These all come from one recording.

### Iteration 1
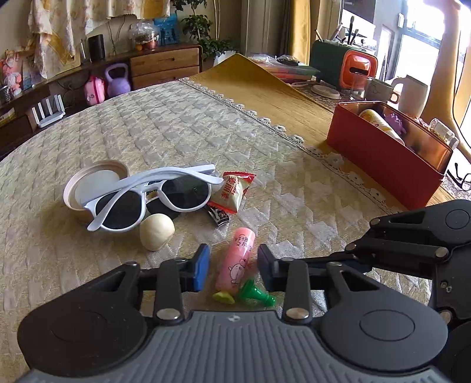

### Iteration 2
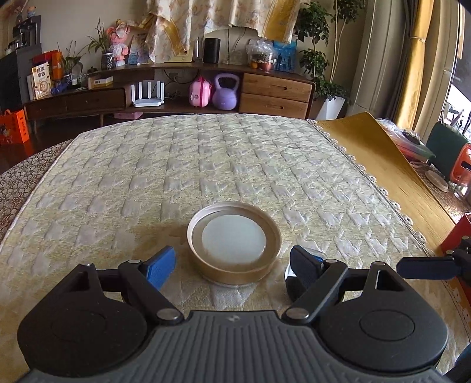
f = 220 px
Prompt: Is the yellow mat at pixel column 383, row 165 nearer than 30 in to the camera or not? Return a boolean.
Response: true

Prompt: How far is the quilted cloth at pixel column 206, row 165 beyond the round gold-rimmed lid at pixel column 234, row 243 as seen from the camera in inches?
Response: around 4.8 in

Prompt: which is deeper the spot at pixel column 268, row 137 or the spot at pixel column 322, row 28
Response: the spot at pixel column 322, row 28

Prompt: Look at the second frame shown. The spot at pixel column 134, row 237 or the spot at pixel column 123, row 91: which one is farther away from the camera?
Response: the spot at pixel column 123, row 91

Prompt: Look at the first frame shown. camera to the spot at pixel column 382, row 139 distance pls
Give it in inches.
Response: around 8.6 in

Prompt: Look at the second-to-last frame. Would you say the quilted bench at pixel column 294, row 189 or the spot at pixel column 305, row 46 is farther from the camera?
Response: the spot at pixel column 305, row 46

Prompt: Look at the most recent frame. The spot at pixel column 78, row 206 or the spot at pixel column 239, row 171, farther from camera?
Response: the spot at pixel column 239, row 171

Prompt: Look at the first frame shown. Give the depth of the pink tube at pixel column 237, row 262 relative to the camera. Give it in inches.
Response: around 5.9 in

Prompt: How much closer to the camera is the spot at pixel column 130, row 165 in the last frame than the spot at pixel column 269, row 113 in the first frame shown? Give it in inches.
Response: 3.6 in

